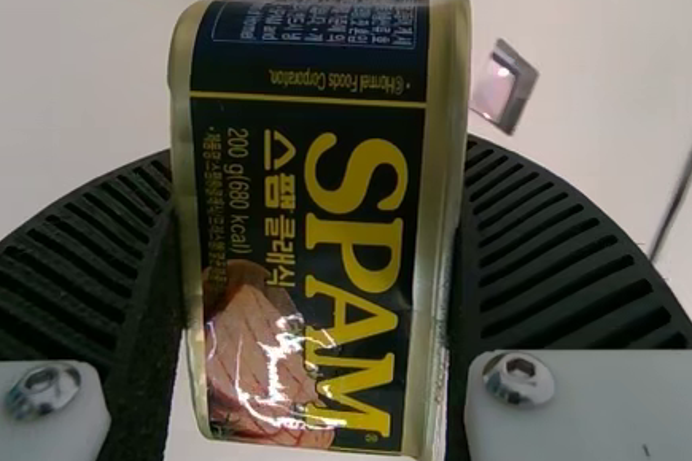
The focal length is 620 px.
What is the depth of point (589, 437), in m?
0.061
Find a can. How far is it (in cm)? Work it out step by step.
Pixel: (322, 104)
Edge pixels: (178, 219), (453, 230)
Span in pixels = √((453 - 178)² + (230 - 219)²) = 275 px
True span ≈ 4.6 cm
Distance from the camera = focal length × true span / span in pixels = 620 × 4.6 / 275 = 10.4 cm
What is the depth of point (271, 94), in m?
0.098
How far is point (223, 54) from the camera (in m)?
0.099
